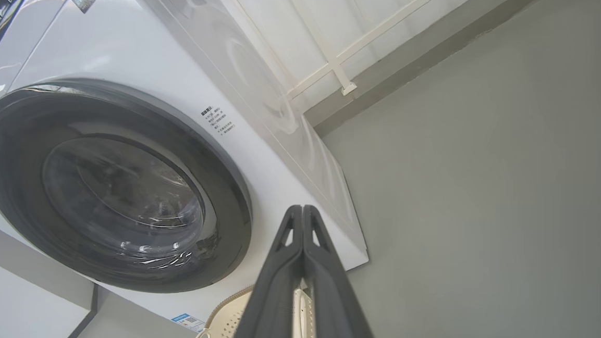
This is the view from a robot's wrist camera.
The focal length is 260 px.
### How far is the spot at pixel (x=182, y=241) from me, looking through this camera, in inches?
20.2

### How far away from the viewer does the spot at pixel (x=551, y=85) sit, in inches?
24.0

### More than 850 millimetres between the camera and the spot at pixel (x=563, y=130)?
No.

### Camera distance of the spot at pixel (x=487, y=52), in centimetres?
86.6

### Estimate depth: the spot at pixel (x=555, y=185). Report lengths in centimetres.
45.1

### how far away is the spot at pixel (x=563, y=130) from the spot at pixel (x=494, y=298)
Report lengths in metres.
0.388

